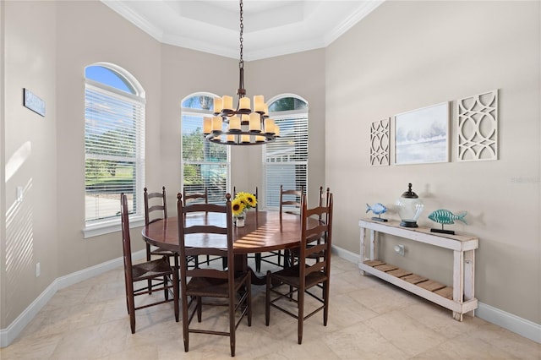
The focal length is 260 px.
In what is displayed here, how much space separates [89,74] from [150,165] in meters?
1.45

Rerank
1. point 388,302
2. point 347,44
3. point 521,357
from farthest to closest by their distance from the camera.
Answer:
point 347,44 → point 388,302 → point 521,357

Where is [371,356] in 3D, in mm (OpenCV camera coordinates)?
(734, 1280, 1923)

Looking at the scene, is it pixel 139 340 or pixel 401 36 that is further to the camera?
pixel 401 36

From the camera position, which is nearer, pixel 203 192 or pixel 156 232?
pixel 156 232

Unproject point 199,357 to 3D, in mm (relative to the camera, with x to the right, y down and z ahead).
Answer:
(-508, 1264, 1881)

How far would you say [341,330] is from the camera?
2.24m

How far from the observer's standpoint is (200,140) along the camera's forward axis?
4.85 metres

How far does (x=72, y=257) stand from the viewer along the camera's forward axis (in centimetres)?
318

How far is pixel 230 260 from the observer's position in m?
1.86

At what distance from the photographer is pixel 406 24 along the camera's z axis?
10.3ft

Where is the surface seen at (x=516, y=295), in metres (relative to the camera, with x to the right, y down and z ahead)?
(2.03, 0.96, 2.19)

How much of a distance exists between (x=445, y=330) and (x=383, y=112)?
97.1 inches

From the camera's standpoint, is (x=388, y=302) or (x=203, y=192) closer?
(x=388, y=302)

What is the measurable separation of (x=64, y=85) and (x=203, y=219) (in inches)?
87.7

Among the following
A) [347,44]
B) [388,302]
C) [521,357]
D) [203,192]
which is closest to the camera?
[521,357]

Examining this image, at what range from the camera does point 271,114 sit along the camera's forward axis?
4930mm

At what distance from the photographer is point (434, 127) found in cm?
279

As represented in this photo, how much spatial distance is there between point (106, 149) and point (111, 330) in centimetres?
240

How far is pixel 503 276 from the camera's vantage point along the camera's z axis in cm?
226

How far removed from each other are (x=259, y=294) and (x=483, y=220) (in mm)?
2287

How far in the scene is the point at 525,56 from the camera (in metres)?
2.12

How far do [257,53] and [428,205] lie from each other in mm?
3871
